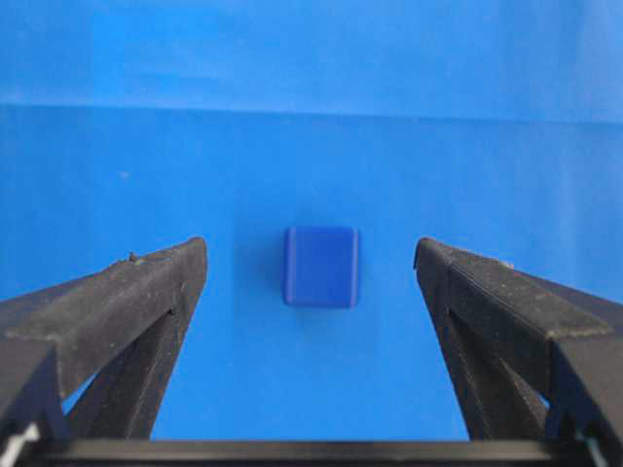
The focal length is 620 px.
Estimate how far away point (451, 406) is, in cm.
35.0
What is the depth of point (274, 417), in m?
0.351
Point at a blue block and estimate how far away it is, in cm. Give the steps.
Location: (321, 268)
Edge pixels: (320, 306), (321, 227)
Apparent span = √((321 - 320)² + (306 - 227)²) = 79 px
Real span ≈ 4.0 cm
Depth = focal length × real span / apparent span = 620 × 4.0 / 79 = 31.4 cm
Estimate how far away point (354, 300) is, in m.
0.313
